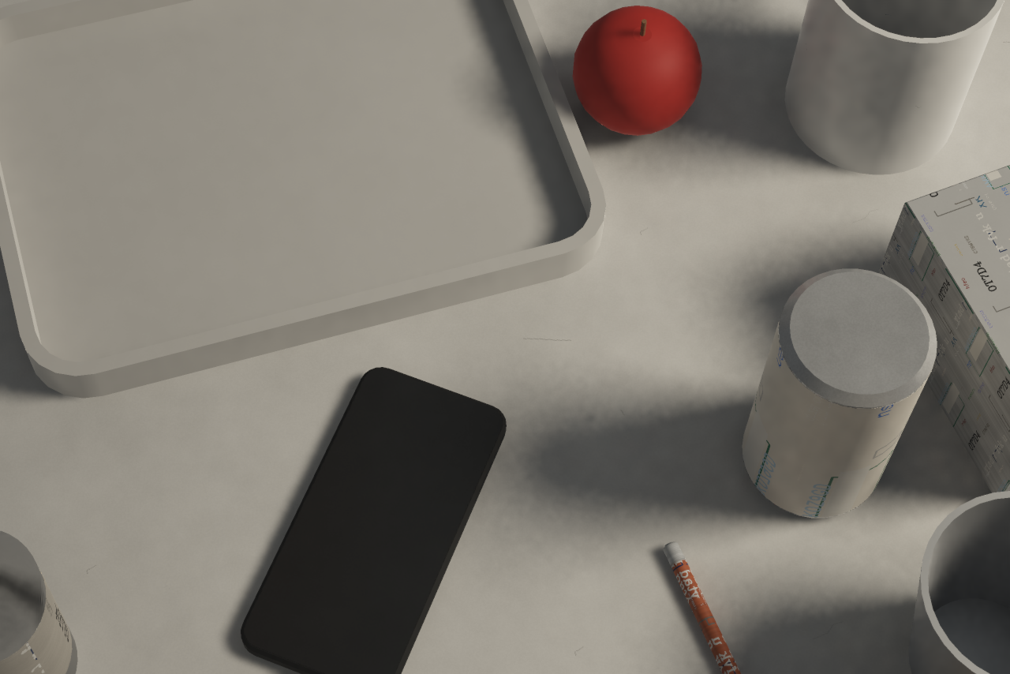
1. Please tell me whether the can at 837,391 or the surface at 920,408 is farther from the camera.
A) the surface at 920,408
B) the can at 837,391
A)
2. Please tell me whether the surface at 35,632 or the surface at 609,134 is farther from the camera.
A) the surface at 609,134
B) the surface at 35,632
A)
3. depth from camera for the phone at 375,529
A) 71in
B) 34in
B)
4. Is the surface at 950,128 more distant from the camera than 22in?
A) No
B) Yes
B)
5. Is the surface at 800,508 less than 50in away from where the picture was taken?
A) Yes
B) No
A)
